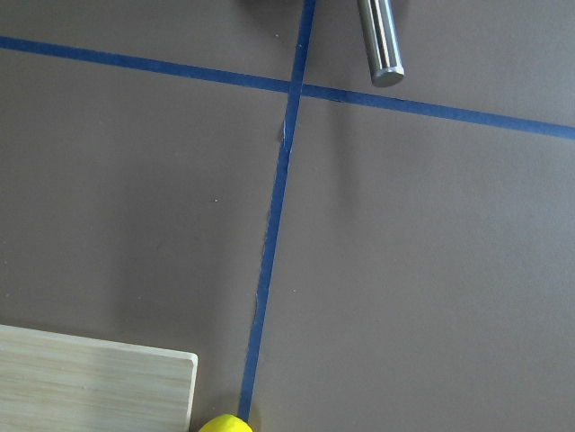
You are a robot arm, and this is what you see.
The spot at pixel column 387, row 112 appears at a camera distance of 0.36 m.
The spot at pixel column 137, row 264 sits 0.36 m from the camera.
Between the spot at pixel column 313, row 235 and the spot at pixel column 137, row 264, the distance is 0.15 m.
The range from the camera to the spot at pixel column 51, row 132 is 0.35 m.
The camera sees the spot at pixel column 158, row 286 at a depth of 0.36 m.
